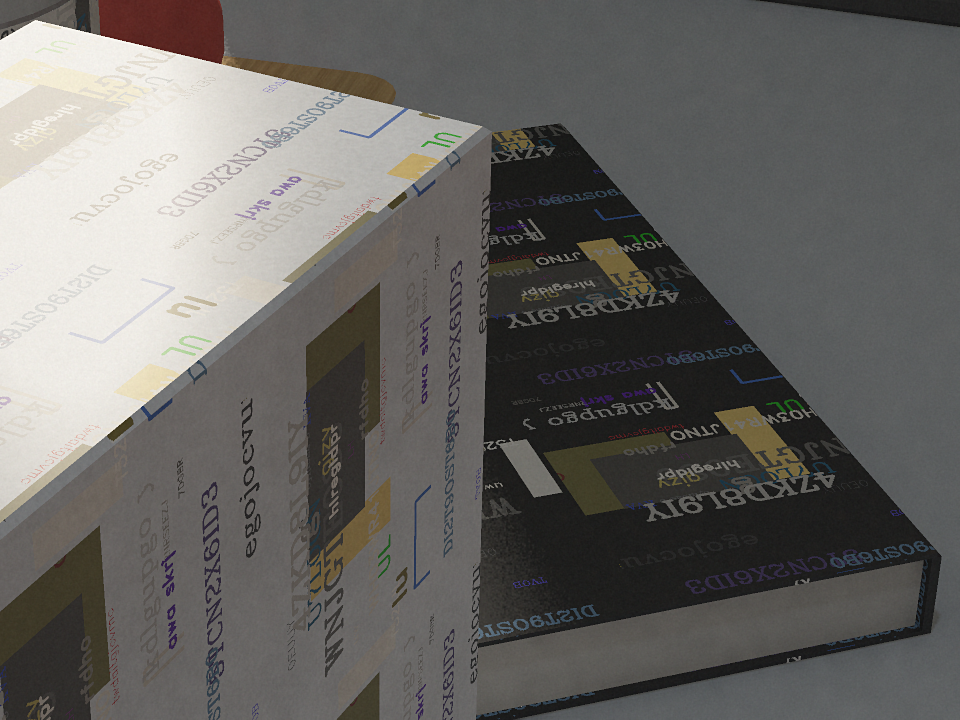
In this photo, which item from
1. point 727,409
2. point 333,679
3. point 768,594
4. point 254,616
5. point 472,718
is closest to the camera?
point 254,616

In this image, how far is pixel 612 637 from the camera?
445 mm

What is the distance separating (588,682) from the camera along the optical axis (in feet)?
1.472

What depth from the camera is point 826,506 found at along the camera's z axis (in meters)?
0.472

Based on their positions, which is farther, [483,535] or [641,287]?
[641,287]

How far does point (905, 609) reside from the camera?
46.7 centimetres

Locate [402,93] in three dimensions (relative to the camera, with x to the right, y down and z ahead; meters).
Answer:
(-0.021, -0.073, 0.678)

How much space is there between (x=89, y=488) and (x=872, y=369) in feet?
1.164

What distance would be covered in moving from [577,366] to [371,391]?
246mm

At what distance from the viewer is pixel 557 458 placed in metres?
0.485

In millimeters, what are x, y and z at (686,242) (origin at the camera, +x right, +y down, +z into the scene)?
(51, -29, 606)

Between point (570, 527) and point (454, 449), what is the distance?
0.554 feet

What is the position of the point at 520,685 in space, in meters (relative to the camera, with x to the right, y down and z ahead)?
(0.007, 0.059, 0.444)

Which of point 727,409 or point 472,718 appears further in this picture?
point 727,409

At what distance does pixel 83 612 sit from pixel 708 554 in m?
0.244

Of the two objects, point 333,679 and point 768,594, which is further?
point 768,594

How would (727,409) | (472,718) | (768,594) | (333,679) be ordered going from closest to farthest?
1. (333,679)
2. (472,718)
3. (768,594)
4. (727,409)

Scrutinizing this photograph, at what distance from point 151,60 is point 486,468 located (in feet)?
0.646

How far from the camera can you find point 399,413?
0.920ft

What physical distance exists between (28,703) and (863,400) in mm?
345

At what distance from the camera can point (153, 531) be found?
23.5cm

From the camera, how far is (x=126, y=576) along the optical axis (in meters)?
0.233

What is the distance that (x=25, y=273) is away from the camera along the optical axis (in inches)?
9.86
